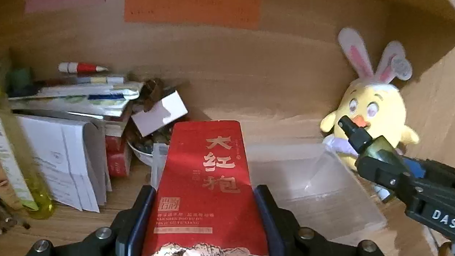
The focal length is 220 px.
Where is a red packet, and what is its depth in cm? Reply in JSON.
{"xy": [204, 237], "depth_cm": 8.5}
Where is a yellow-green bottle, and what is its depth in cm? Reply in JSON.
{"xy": [29, 180], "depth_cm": 20.4}
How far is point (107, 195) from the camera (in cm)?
28.7
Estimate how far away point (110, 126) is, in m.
0.261
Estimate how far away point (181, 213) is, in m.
0.097
